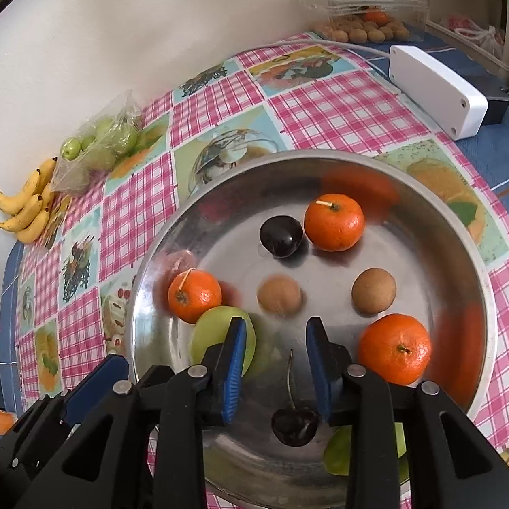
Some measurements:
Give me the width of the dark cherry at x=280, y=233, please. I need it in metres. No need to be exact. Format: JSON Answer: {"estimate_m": 0.03}
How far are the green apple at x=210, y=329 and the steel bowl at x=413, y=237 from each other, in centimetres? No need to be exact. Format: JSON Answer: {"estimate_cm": 13}
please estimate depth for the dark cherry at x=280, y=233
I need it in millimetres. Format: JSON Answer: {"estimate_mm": 151}
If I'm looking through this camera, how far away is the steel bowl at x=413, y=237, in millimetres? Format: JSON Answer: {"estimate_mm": 134}
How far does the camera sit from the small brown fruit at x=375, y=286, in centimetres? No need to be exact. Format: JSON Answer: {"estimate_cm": 12}
